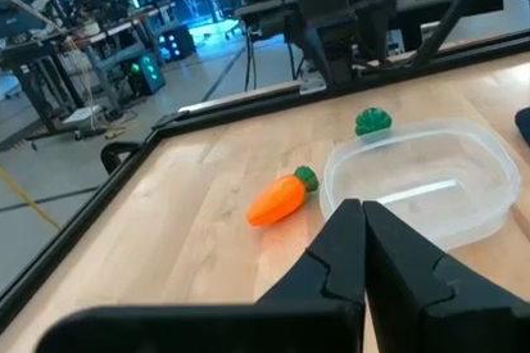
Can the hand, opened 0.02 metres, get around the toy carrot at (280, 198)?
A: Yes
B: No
B
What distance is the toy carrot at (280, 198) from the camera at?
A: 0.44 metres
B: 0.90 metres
A
